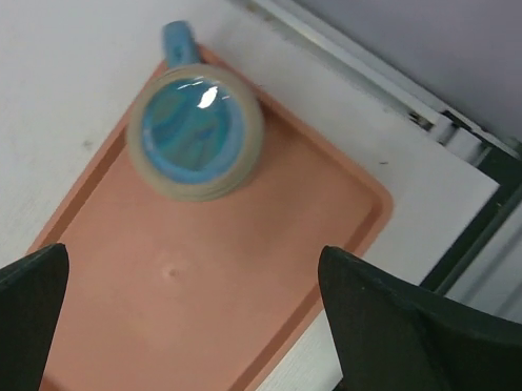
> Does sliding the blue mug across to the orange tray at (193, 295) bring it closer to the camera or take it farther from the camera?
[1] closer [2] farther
2
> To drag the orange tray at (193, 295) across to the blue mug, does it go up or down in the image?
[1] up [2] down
1
